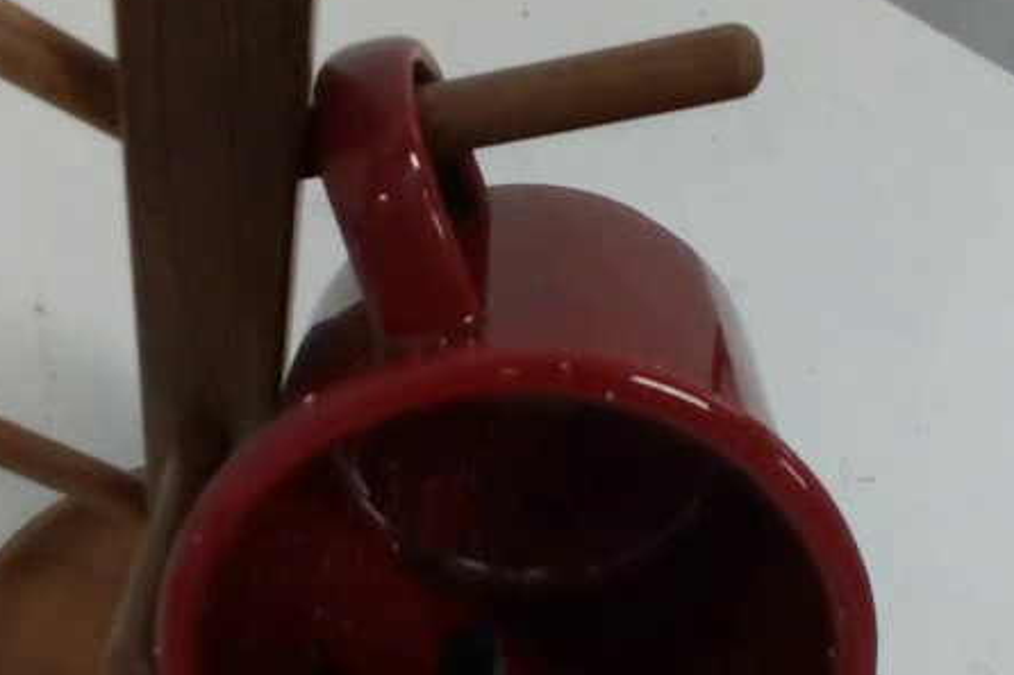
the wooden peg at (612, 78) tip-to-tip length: 4.3 centimetres
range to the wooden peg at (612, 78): 17.1 centimetres
